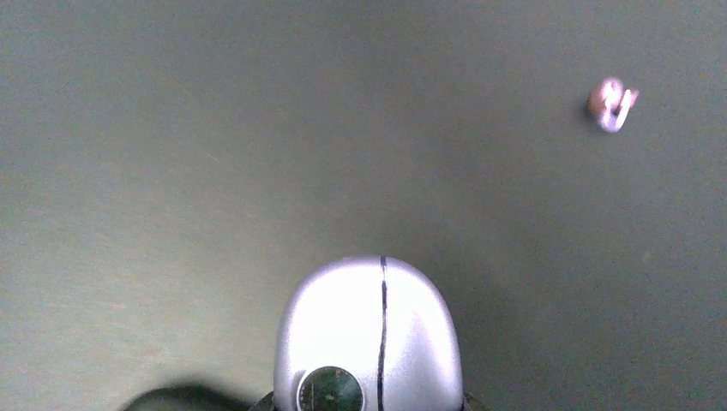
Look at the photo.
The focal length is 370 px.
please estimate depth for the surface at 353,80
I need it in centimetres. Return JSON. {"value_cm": 21.9}
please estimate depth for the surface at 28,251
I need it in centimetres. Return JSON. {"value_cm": 17.4}
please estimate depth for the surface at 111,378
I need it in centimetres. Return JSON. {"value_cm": 16.2}
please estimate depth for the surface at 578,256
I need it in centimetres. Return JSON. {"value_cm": 19.9}
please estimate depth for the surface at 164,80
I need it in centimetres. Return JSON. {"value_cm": 20.7}
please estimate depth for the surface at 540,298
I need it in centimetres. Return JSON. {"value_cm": 19.1}
